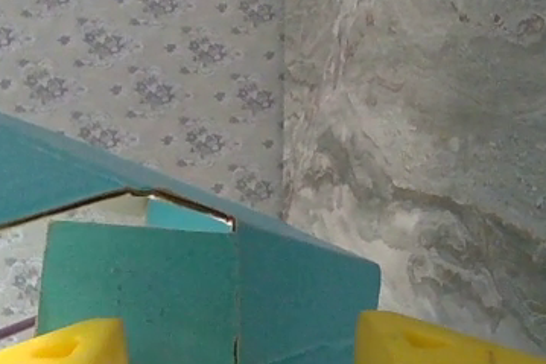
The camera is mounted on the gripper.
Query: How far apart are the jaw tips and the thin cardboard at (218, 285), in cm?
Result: 2.1 centimetres
